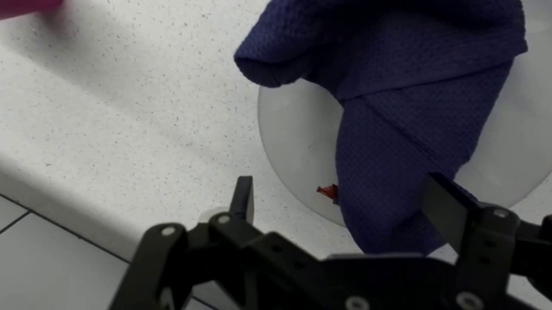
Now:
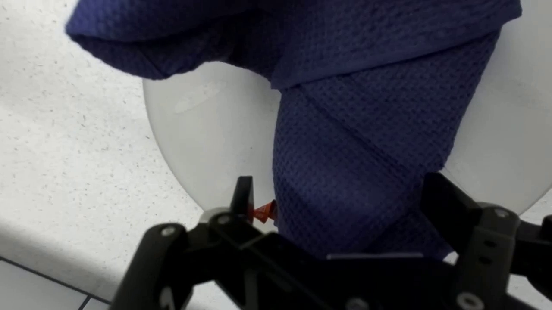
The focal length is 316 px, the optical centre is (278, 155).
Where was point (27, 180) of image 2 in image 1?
[119, 168]
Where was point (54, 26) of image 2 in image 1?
[169, 48]
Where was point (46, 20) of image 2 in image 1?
[164, 44]
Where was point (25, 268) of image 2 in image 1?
[99, 247]
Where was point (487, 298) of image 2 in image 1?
on the gripper
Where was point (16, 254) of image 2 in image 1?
[94, 233]
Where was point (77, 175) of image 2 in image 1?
[161, 166]
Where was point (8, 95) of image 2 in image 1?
[121, 99]
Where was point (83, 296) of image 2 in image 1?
hidden
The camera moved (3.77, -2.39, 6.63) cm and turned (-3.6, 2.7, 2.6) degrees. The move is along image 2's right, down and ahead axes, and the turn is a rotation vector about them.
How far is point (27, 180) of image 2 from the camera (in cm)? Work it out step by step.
In image 1: (119, 168)
Lens distortion: small
With the camera's turn undone = (119, 168) rotated by (3.6, -2.7, -2.6) degrees = (100, 156)
Parallax in x = 100 − 27 = 73 px
Pixels from centre = 100 − 278 = -178 px
Depth = (focal length × move right − pixels from centre × move ahead) ÷ parallax = (316 × 3.77 − (-178) × 6.63) ÷ 73 = (1191.32 − (-1180.14)) ÷ 73 = 2371.46 ÷ 73 = 32.5 cm
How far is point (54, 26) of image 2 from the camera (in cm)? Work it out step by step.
In image 1: (169, 48)
Lens distortion: small
With the camera's turn undone = (169, 48) rotated by (3.6, -2.7, -2.6) degrees = (144, 29)
Parallax in x = 144 − 54 = 90 px
Pixels from centre = 144 − 278 = -134 px
Depth = (focal length × move right − pixels from centre × move ahead) ÷ parallax = (316 × 3.77 − (-134) × 6.63) ÷ 90 = (1191.32 − (-888.42)) ÷ 90 = 2079.74 ÷ 90 = 23.1 cm
